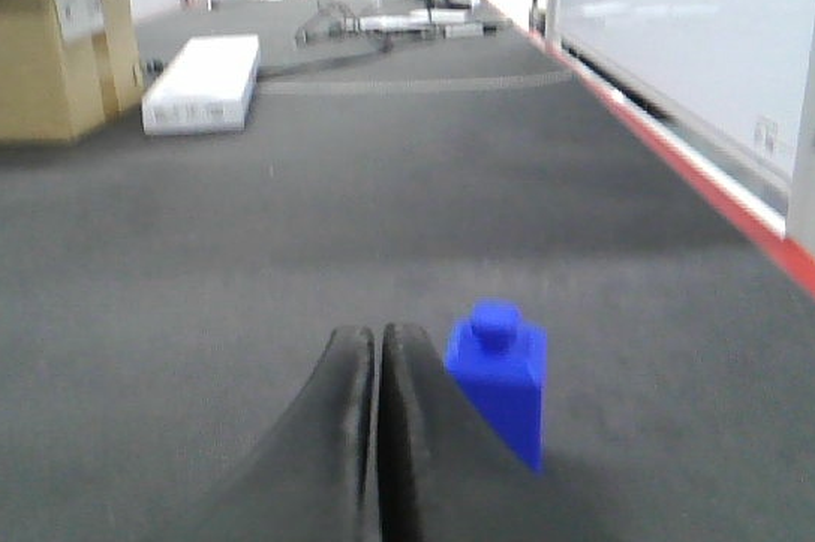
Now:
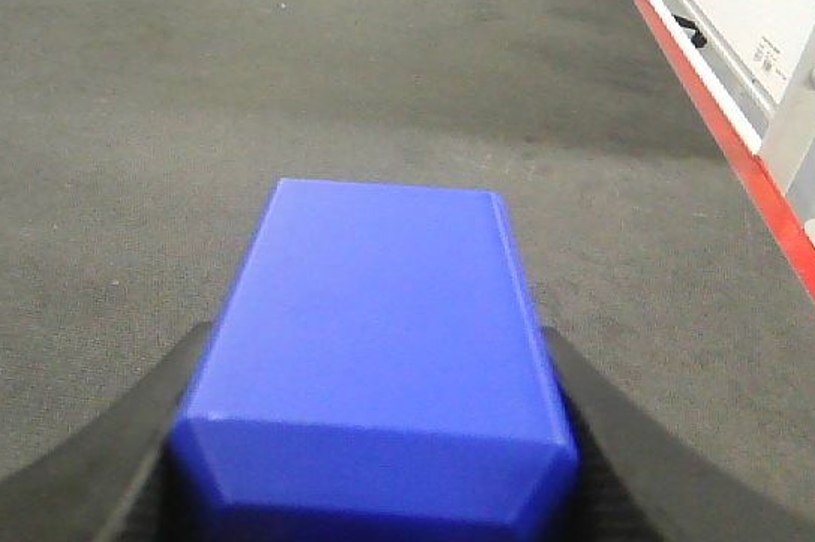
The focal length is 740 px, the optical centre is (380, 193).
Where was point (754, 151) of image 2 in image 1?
[781, 233]
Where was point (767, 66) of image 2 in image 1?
[770, 142]
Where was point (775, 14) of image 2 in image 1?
[763, 95]
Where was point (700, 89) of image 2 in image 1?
[708, 184]
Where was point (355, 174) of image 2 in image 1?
[355, 311]
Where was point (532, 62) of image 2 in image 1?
[528, 184]
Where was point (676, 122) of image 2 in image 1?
[690, 216]
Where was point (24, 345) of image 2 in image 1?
out of view
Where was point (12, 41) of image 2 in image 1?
out of view
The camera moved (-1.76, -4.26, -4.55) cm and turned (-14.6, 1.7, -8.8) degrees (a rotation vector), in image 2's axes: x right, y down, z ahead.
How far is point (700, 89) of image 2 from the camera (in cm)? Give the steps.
In image 1: (708, 184)
Lens distortion: small
With the camera's turn undone = (708, 184) rotated by (14.6, -1.7, 8.8) degrees = (703, 43)
Shift in y = 43 - 89 = -46 px
Pixels from centre = 43 - 193 = -150 px
Depth = (focal length * move down - pixels from centre * move ahead) / shift = (740 * (-4.26) - (-150) * (-4.55)) / (-46) = (-3152.4 - 682.5) / (-46) = -3834.9 / (-46) = 83.4 cm
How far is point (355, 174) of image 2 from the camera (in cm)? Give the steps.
In image 1: (355, 311)
Lens distortion: small
With the camera's turn undone = (355, 311) rotated by (14.6, -1.7, 8.8) degrees = (330, 115)
Shift in y = 115 - 174 = -59 px
Pixels from centre = 115 - 193 = -78 px
Depth = (focal length * move down - pixels from centre * move ahead) / shift = (740 * (-4.26) - (-78) * (-4.55)) / (-59) = (-3152.4 - 354.9) / (-59) = -3507.3 / (-59) = 59.4 cm
